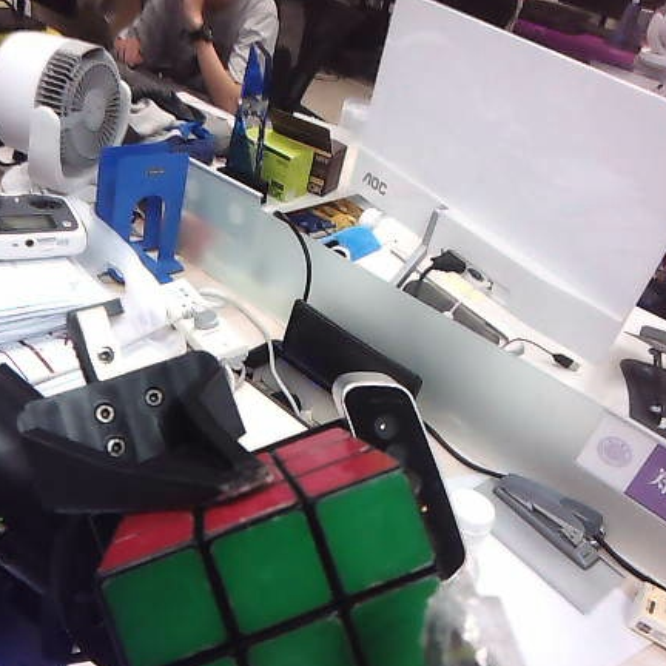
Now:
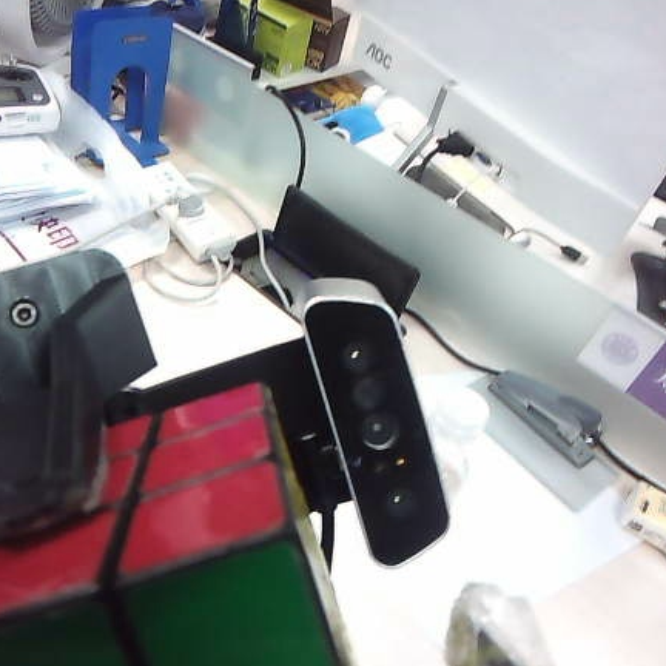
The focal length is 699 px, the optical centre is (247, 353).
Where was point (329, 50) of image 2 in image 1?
[328, 177]
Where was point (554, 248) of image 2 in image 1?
[546, 356]
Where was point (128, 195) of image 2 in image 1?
[147, 309]
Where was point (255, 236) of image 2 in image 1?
[265, 346]
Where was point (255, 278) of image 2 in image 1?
[265, 385]
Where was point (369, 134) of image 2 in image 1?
[368, 252]
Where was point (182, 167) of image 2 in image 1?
[196, 283]
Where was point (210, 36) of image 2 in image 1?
[221, 166]
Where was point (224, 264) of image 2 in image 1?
[237, 373]
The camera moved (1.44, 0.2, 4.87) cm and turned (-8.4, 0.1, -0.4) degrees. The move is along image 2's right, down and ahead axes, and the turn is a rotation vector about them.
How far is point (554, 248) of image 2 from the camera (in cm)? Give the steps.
Match in image 1: (546, 356)
Lens distortion: small
Without the rotation = (546, 356) rotated by (8.4, -0.1, 0.4) degrees = (548, 255)
Parallax in y = 255 - 248 = 7 px, too small to triangulate
Depth: about 92.3 cm
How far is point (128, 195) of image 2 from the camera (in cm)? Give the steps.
Match in image 1: (147, 309)
Lens distortion: small
Without the rotation = (147, 309) rotated by (8.4, -0.1, 0.4) degrees = (144, 204)
Parallax in x = 144 - 128 = 16 px
Pixels from centre = 144 - 247 = -103 px
Depth = (focal length * move right - pixels from centre * move ahead) / parallax = (699 * 1.44 - (-103) * 4.87) / 16 = (1006.56 - (-501.61)) / 16 = 1508.17 / 16 = 94.3 cm
